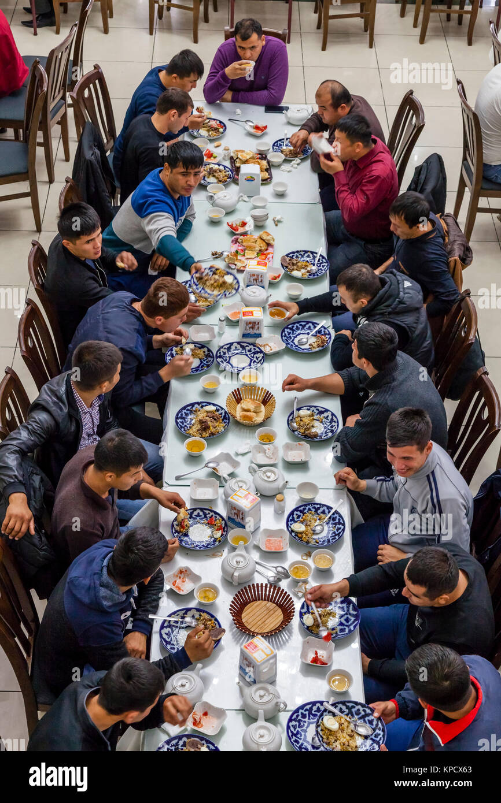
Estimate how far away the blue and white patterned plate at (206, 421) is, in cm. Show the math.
Edge pixels: (174, 419), (230, 419)
Real span ≈ 26.0 cm
Span in pixels = 230 - 174 = 56 px
Focal length ≈ 790 px
Depth = focal length × real span / span in pixels = 790 × 26.0 / 56 = 366.8 cm
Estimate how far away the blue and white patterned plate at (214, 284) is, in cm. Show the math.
Edge pixels: (189, 283), (239, 283)
Real span ≈ 27.9 cm
Span in pixels = 239 - 189 = 50 px
Depth = focal length × real span / span in pixels = 790 × 27.9 / 50 = 440.8 cm
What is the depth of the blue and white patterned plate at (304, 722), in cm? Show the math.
Edge pixels: (308, 702), (308, 751)
Real span ≈ 16.9 cm
Span in pixels = 751 - 702 = 49 px
Depth = focal length × real span / span in pixels = 790 × 16.9 / 49 = 272.5 cm
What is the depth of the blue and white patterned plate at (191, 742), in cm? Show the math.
Edge pixels: (156, 748), (218, 748)
Real span ≈ 20.7 cm
Span in pixels = 218 - 156 = 62 px
Depth = focal length × real span / span in pixels = 790 × 20.7 / 62 = 263.8 cm
